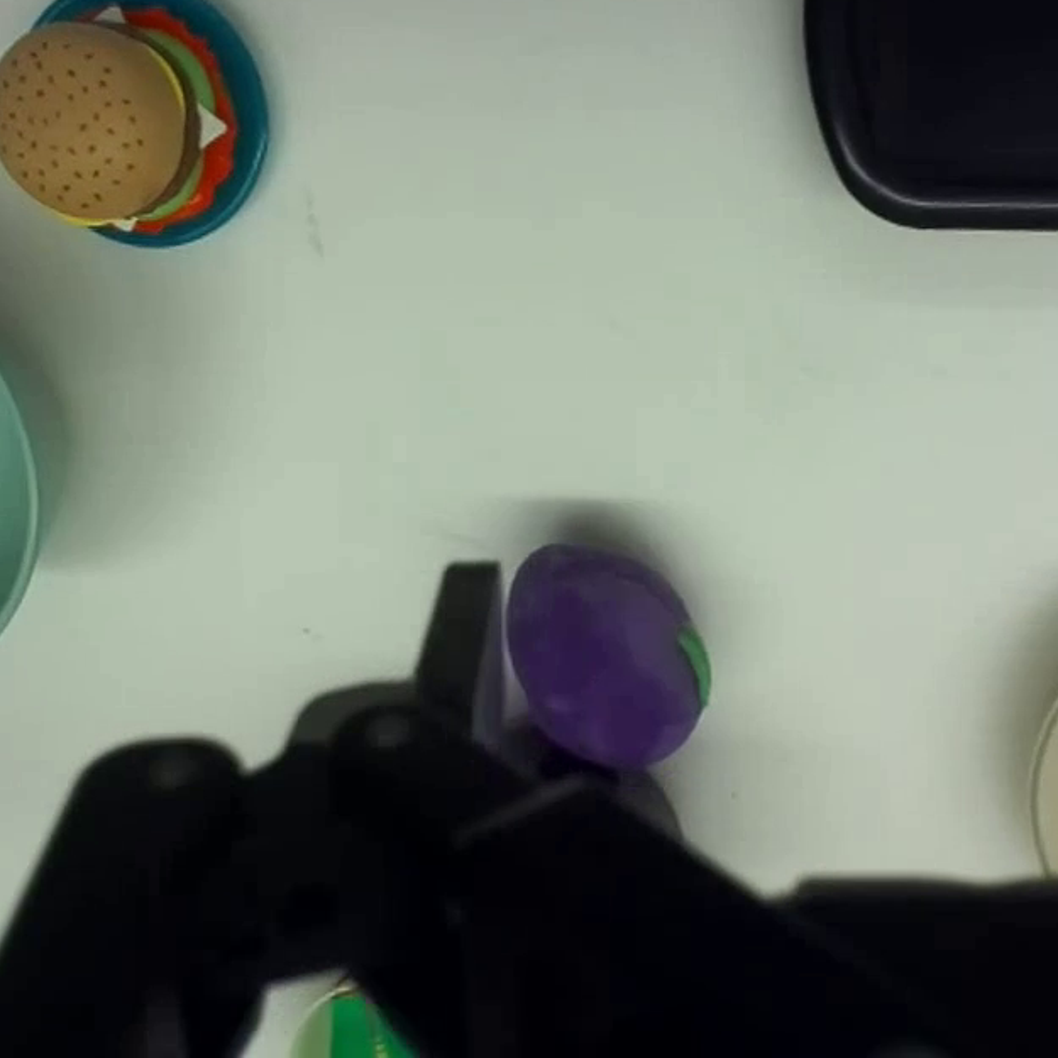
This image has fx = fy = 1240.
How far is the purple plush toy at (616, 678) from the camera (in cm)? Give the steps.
Physical span ≈ 8.4 cm
Endpoints: (568, 545), (647, 765)
Span in the image = √((647 − 568)² + (765 − 545)²) = 234 px
Depth = focal length × physical span / span in the image = 1240 × 8.4 / 234 = 44.5 cm
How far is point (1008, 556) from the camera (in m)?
0.477
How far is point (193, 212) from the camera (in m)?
0.466
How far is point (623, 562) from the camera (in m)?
0.458
